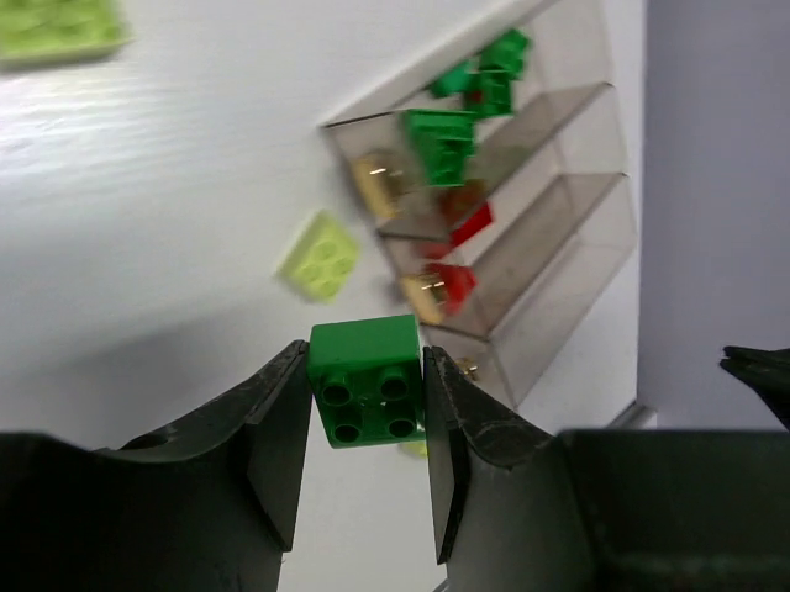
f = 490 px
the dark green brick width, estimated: 2.9 centimetres.
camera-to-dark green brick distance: 12.8 centimetres.
